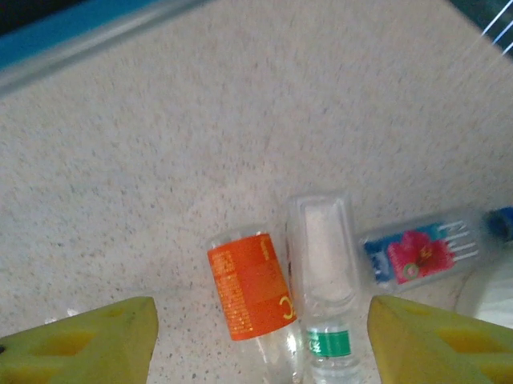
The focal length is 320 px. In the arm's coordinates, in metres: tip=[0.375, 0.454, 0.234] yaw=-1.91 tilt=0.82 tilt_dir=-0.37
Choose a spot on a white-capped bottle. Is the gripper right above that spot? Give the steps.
White-capped bottle: at (264, 328)
Where the gripper would land: (254, 312)
Offset right in the picture ≈ 0.008 m
Offset up in the picture ≈ -0.011 m
Picture right, in the arm's axes = (cos(yaw), sin(yaw)) = (cos(-1.91), sin(-1.91)) = (-0.333, -0.943)
Picture up, in the arm's axes = (-sin(yaw), cos(yaw)) = (0.943, -0.333)
Move = offset right × picture right + offset up × picture up = 0.008 × (-0.333, -0.943) + (-0.011) × (0.943, -0.333) = (-0.013, -0.004) m
Target = tip + move = (0.375, 0.454) + (-0.013, -0.004) = (0.362, 0.450) m
Distance to move = √((-0.013)² + (-0.004)²) = 0.014 m
Lined up (within 0.02 m)? 0.014 < 0.02, so yes
